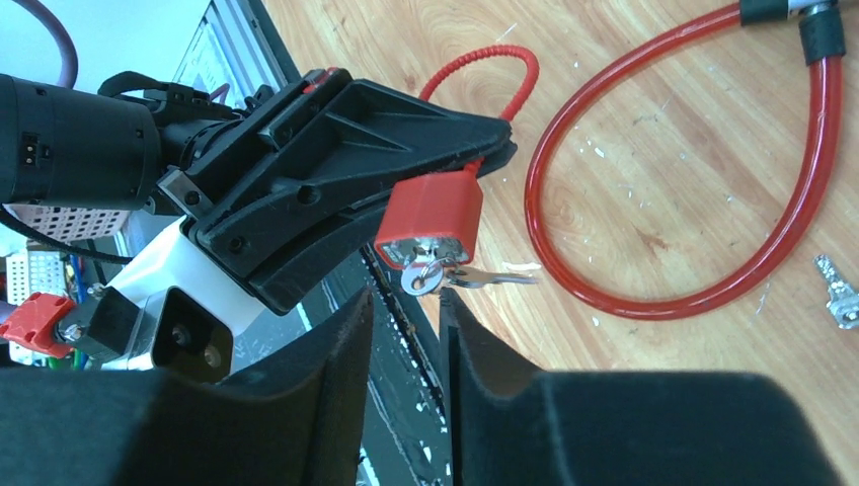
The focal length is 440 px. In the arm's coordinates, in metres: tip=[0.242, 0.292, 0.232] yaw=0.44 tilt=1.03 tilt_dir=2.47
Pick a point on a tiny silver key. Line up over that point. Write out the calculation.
Tiny silver key: pixel (839, 291)
Where the gripper would land: (409, 297)
Error right in the image ≈ 0.136 m
Error up in the image ≈ -0.005 m
Image right, in the arm's axes = (cos(yaw), sin(yaw)) = (cos(0.44), sin(0.44)) = (0.905, 0.426)
Image up, in the arm's axes = (-sin(yaw), cos(yaw)) = (-0.426, 0.905)
Move = error right × image right + error up × image up = 0.136 × (0.905, 0.426) + (-0.005) × (-0.426, 0.905) = (0.125, 0.053) m
Goal = tip + move = (0.242, 0.292) + (0.125, 0.053) = (0.367, 0.345) m
Length of the move = √(0.125² + 0.053²) = 0.136 m
Lined up already (within 0.02 m)? 0.136 ≥ 0.02, so no
